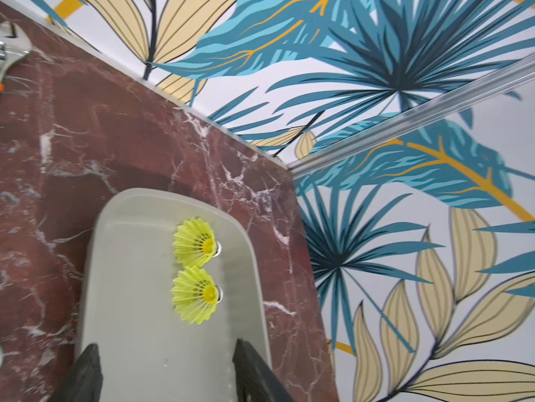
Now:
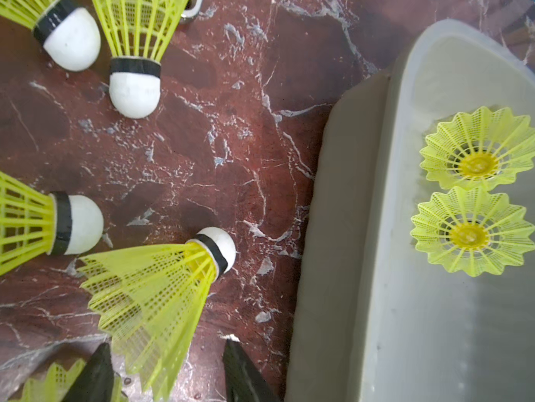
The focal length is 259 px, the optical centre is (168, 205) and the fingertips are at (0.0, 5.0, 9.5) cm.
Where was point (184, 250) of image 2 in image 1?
out of view
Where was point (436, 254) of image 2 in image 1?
[188, 312]
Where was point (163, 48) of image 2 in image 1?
out of view
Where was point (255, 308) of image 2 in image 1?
[37, 395]
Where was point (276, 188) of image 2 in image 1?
[53, 295]
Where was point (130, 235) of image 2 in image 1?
out of view
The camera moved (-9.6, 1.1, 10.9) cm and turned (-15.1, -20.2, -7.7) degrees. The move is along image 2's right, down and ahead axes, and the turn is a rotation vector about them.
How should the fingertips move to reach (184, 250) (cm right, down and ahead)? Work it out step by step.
Same point in image 1: out of view, so can't triangulate
Estimated depth ≈ 12.8 cm
Right of the camera = (x − centre x) × depth ÷ focal length = (184 − 168) × 12.8 ÷ 259 = 0.8 cm
Down from the camera = (y − centre y) × depth ÷ focal length = (250 − 205) × 12.8 ÷ 259 = 2.2 cm
Offset = (right, down, depth) − fingertips = (0.8, 2.2, 12.8) − (0.0, 5.0, 9.5) = (0.8, -2.8, 3.3) cm
Between the fingers? no
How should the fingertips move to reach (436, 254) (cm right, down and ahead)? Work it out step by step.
Same point in image 1: (188, 312)
Lens distortion: small
Corrected for the turn = (188, 312) rotated by (15.1, 20.2, 7.7) degrees = (271, 251)
Parallax in x = 271 − 436 = -165 px
Pixels from centre = 271 − 168 = 103 px
Depth = (focal length × move right − pixels from centre × move ahead) ÷ parallax = (259 × (-9.6) − 103 × 10.9) ÷ (-165) = (-2486.4 − 1122.7) ÷ (-165) = -3609.1 ÷ (-165) = 21.9 cm
Right of the camera ≈ 22.7 cm
Down from the camera ≈ 3.9 cm
Offset = (right, down, depth) − fingertips = (22.7, 3.9, 21.9) − (0.0, 5.0, 9.5) = (22.7, -1.1, 12.4) cm
Between the fingers? no
